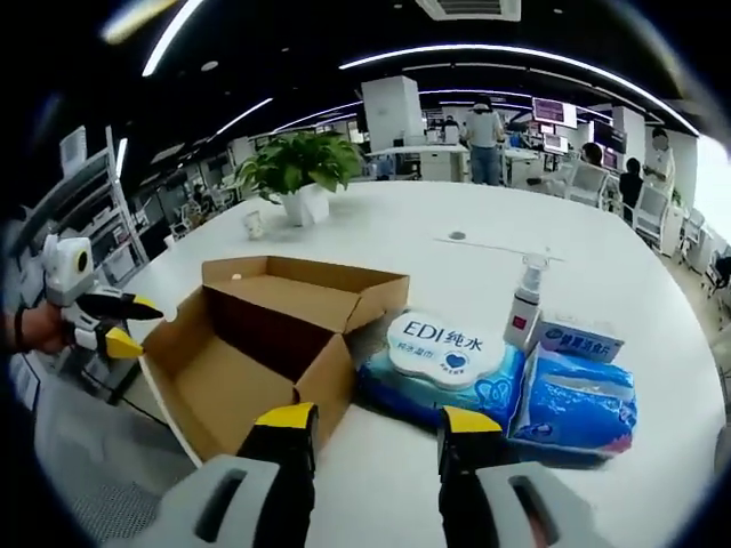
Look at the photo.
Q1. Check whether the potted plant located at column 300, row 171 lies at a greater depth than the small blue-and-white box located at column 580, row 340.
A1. yes

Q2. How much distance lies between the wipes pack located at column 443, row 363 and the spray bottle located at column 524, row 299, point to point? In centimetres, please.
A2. ~10.6 centimetres

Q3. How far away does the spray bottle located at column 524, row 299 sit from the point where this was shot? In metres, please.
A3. ~0.203 metres

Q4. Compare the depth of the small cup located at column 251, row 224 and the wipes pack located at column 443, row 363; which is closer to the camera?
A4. the wipes pack

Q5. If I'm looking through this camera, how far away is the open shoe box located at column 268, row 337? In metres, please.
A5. ~0.272 metres

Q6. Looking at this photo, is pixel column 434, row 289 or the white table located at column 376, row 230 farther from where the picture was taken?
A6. the white table located at column 376, row 230

